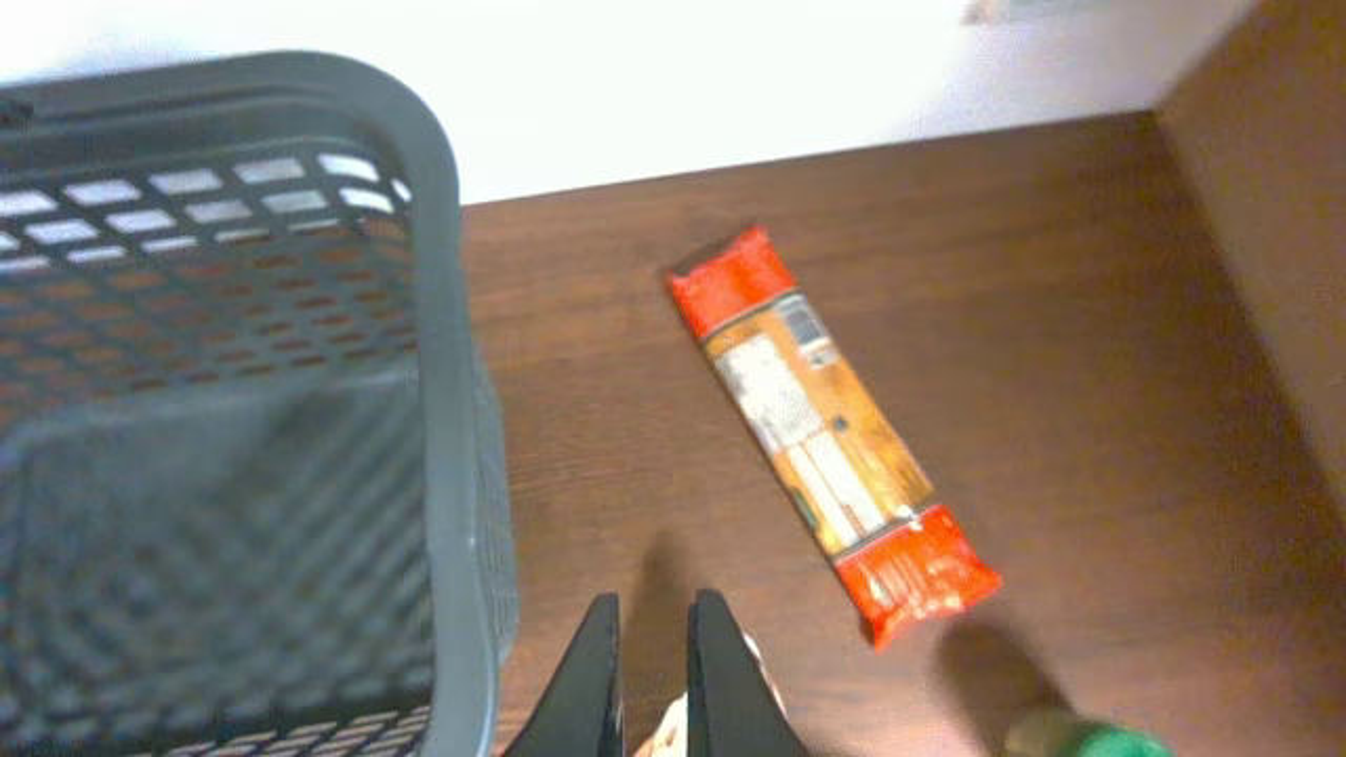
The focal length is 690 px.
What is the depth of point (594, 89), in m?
0.466
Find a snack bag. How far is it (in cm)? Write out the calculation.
Position in the image: (913, 575)
Opposite edges: (726, 251), (940, 616)
Size in pixels = sqrt((940 - 726)^2 + (616 - 251)^2) = 423 px
Real size: about 29.7 cm
Distance = focal length * real size / size in pixels = 690 * 29.7 / 423 = 48.4 cm
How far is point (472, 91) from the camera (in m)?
0.448
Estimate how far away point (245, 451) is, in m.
0.473
